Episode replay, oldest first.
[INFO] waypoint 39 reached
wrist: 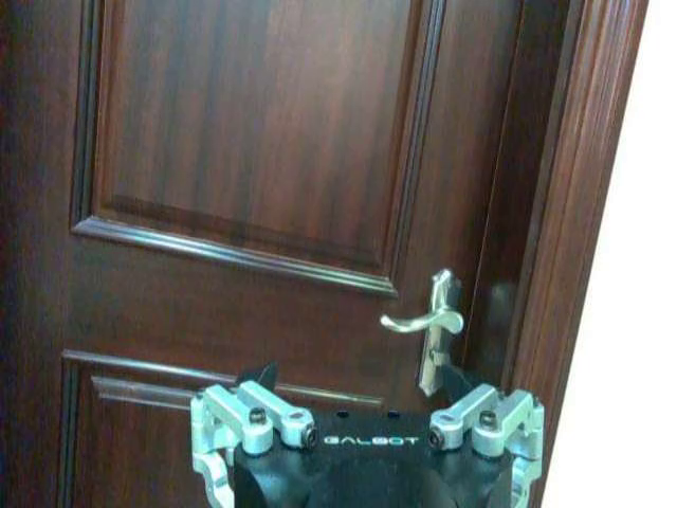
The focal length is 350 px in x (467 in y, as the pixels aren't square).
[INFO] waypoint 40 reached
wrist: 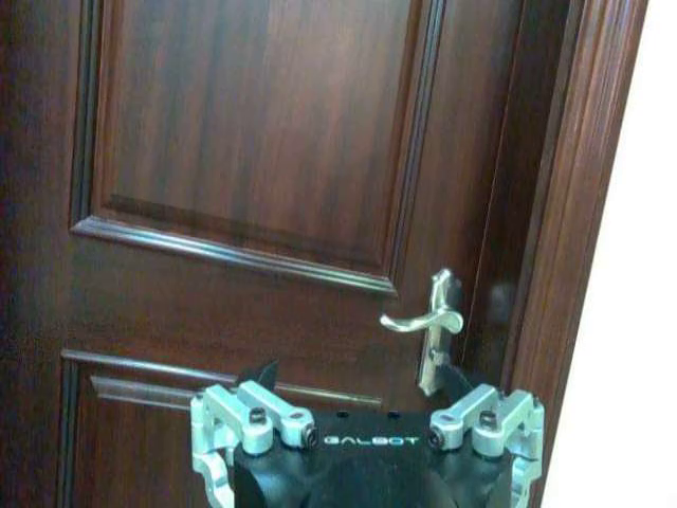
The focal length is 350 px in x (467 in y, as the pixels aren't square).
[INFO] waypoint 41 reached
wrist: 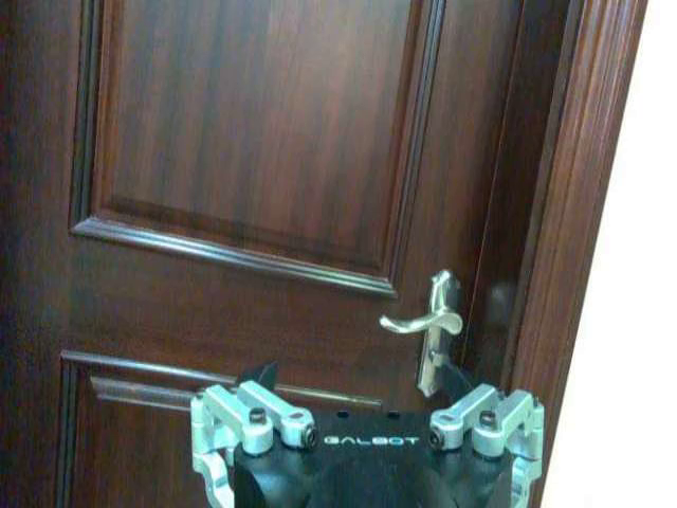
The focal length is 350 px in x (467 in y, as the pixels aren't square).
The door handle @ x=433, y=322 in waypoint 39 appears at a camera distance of 0.479 metres.
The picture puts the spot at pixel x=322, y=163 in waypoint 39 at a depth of 0.469 metres.
